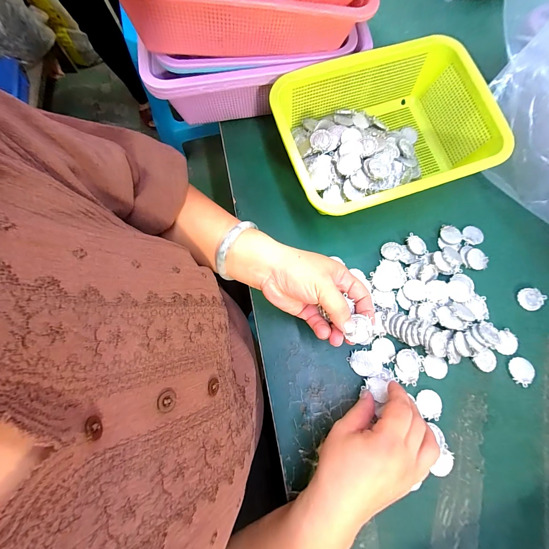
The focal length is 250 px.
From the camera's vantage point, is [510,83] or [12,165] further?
[510,83]

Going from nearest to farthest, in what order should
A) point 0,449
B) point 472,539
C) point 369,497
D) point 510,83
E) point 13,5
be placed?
point 0,449 < point 369,497 < point 472,539 < point 510,83 < point 13,5

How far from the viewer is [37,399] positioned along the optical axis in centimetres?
11.8

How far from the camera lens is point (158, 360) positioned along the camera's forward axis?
0.169 m

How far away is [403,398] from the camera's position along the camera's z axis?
235mm

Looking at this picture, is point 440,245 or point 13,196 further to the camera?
point 440,245

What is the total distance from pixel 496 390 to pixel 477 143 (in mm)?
314

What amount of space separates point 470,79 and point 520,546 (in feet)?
1.745

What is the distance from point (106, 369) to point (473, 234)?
1.430 ft

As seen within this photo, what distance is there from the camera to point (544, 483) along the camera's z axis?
27.0 centimetres

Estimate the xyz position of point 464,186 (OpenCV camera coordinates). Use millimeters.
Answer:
(283, -131, 379)

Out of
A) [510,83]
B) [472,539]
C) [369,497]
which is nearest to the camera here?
[369,497]

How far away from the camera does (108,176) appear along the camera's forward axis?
0.662 ft

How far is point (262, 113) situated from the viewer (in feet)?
1.318

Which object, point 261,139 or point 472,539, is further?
point 261,139

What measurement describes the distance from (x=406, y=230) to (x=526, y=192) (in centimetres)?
16.2

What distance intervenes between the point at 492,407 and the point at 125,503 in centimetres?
36.5

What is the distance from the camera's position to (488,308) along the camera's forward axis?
0.321 m

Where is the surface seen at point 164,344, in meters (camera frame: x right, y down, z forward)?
(-0.075, 0.048, 0.173)

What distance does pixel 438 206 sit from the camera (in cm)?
36.5

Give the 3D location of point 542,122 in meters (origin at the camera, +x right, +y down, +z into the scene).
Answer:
(0.328, -0.185, 0.310)

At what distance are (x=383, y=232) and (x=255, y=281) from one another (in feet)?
0.671

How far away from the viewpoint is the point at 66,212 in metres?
0.157
